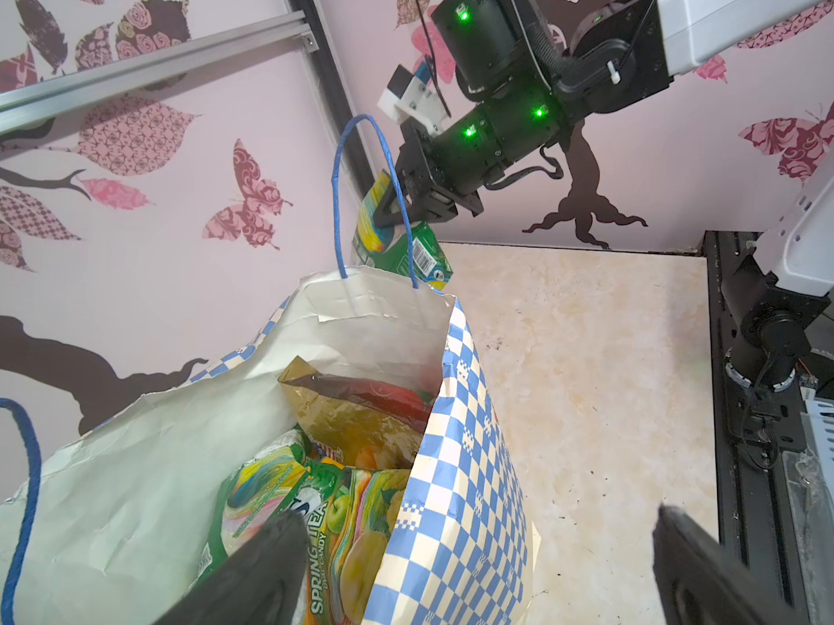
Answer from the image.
Left or right of the gripper: the green packet @ (379, 246)? Reply in plain English.
Answer:
Easy: left.
Along the tool's pointing axis, how far past the tip is the green packet @ (379, 246)? Round it. Reply in plain English.
Answer:
Approx. 13 in.
